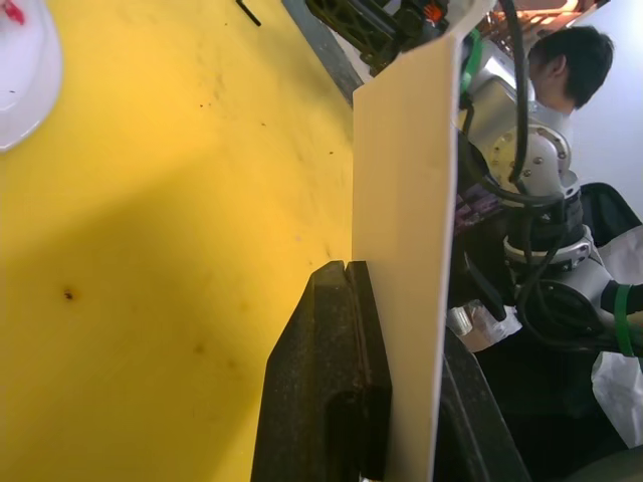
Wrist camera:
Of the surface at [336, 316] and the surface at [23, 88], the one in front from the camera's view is the surface at [336, 316].
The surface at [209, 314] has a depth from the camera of 136mm.
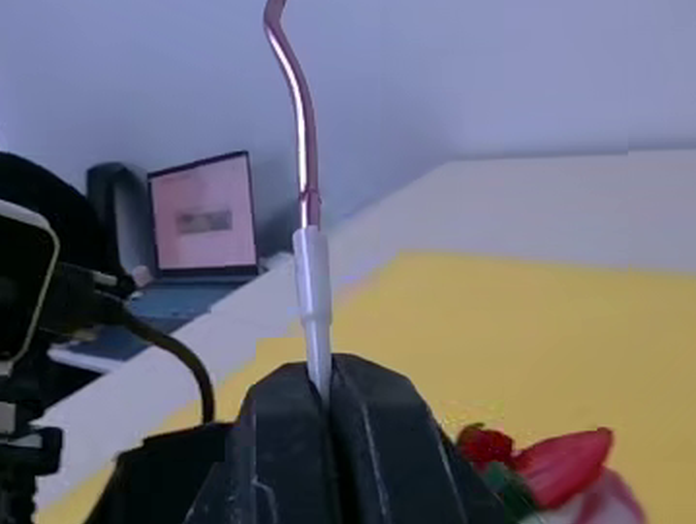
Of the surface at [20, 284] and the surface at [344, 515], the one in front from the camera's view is the surface at [344, 515].
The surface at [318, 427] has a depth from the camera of 74mm.
